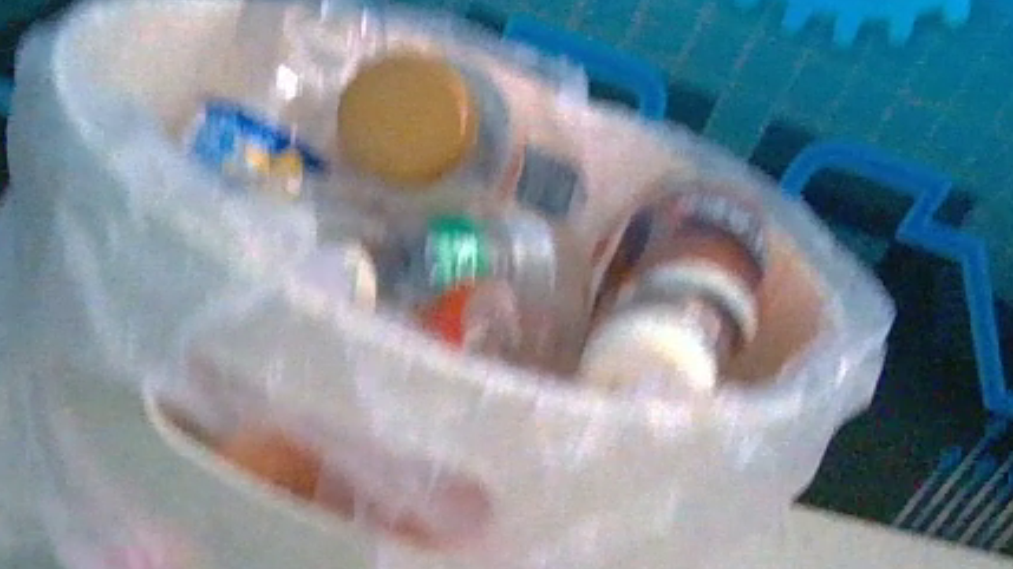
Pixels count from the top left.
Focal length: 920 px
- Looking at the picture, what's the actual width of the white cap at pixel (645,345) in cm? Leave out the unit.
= 3.1
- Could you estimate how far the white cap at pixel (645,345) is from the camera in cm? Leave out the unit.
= 21.6
